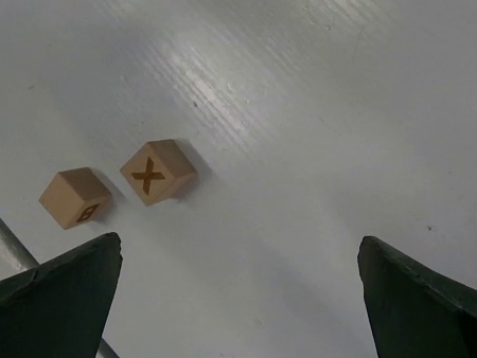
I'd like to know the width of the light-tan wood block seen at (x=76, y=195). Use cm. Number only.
4.1
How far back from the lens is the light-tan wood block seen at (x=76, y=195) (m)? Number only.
0.283
